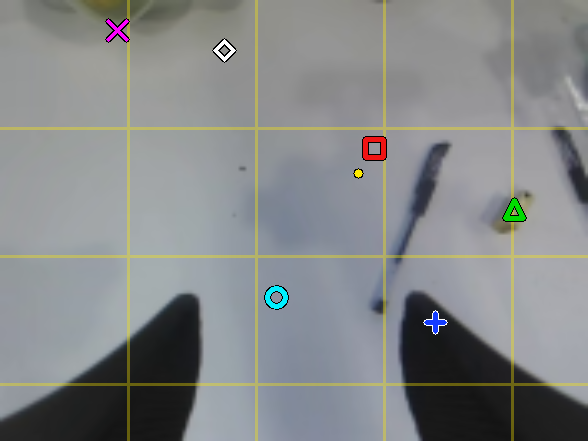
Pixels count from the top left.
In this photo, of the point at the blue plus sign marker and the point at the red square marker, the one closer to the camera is the point at the blue plus sign marker.
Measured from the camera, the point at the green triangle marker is 13.7 inches away.
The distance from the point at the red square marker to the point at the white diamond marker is 5.7 inches.
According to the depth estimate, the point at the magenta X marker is 14.0 inches from the camera.
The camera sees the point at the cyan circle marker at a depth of 12.6 inches.
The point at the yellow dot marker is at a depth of 14.1 inches.
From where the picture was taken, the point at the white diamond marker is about 14.4 inches away.
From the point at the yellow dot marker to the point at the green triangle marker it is 4.8 inches.
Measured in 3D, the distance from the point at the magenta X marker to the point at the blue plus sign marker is 13.6 inches.
